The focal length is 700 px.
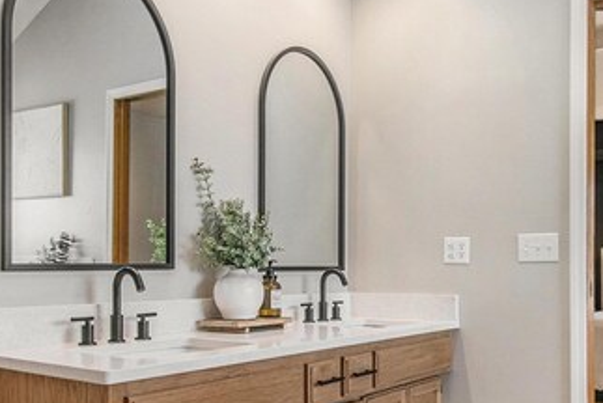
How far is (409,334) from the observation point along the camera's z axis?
2622 millimetres

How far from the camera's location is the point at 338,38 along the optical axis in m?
3.36

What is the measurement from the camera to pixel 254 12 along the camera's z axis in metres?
2.89

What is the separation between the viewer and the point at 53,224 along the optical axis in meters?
2.08

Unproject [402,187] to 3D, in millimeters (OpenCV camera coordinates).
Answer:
(458, -58, 3185)

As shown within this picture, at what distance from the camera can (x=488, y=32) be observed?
3.02 m

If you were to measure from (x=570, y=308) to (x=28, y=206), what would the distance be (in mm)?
1988

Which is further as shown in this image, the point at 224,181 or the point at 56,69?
the point at 224,181

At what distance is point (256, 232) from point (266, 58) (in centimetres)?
77

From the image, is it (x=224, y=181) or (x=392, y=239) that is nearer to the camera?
(x=224, y=181)

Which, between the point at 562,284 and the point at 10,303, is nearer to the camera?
the point at 10,303

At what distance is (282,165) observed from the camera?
297 centimetres

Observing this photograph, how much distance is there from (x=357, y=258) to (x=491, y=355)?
78 centimetres

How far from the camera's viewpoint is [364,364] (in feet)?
7.77

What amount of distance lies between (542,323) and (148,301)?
5.08 feet

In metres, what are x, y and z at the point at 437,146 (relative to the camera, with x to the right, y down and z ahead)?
(0.60, -0.24, 3.10)

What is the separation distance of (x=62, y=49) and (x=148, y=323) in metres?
0.88

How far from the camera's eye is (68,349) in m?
1.92

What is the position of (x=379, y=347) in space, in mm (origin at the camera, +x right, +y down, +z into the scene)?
(281, 527, 2462)

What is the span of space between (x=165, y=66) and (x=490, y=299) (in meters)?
1.59

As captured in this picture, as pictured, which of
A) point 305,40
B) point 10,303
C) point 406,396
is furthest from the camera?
point 305,40

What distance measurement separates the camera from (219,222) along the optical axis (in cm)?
259

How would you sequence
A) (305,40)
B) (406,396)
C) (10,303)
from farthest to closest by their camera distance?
(305,40)
(406,396)
(10,303)
